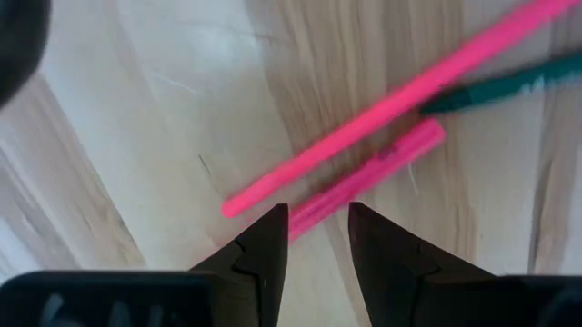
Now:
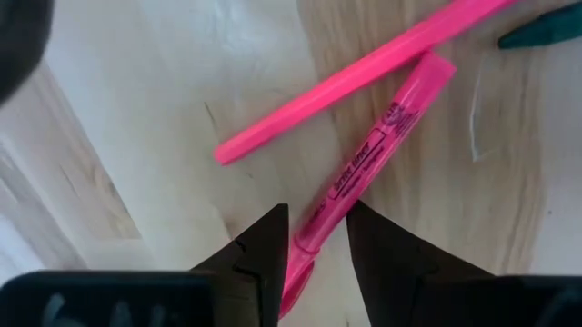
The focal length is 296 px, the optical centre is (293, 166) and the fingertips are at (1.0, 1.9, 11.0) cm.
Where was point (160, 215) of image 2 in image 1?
[162, 245]
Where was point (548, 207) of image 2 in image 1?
[480, 232]
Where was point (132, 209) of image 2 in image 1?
[138, 240]
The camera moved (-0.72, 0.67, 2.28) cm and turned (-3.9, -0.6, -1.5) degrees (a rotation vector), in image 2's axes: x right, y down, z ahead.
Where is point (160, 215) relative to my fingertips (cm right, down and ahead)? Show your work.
Same point in image 1: (162, 245)
Lens distortion: small
With the camera's turn undone = (162, 245) rotated by (3.9, 0.6, 1.5) degrees = (166, 220)
Shift in x = 166 − 160 = 6 px, too small to triangulate
Estimated depth ≈ 12.5 cm
Right of the camera = (x − centre x) × depth / focal length = (160 − 293) × 12.5 / 296 = -5.6 cm
Down from the camera = (y − centre y) × depth / focal length = (215 − 166) × 12.5 / 296 = 2.1 cm
From the fingertips = (right, down, depth) − fingertips = (-5.6, 2.1, 12.5) − (1.0, 1.9, 11.0) = (-6.6, 0.2, 1.5) cm
Between the fingers? no
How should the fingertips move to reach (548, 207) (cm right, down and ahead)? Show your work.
Same point in image 1: (480, 232)
Lens distortion: small
With the camera's turn undone = (480, 232) rotated by (3.9, 0.6, 1.5) degrees = (480, 216)
Shift in x = 480 − 548 = -68 px
Pixels from centre = 480 − 293 = 187 px
Depth = (focal length × move right − pixels from centre × move ahead) / shift = (296 × (-0.72) − 187 × 2.28) / (-68) = (-213.12 − 426.36) / (-68) = -639.48 / (-68) = 9.4 cm
Right of the camera = (x − centre x) × depth / focal length = (548 − 293) × 9.4 / 296 = 8.1 cm
Down from the camera = (y − centre y) × depth / focal length = (207 − 166) × 9.4 / 296 = 1.3 cm
From the fingertips = (right, down, depth) − fingertips = (8.1, 1.3, 9.4) − (1.0, 1.9, 11.0) = (7.1, -0.6, -1.6) cm
Between the fingers? no
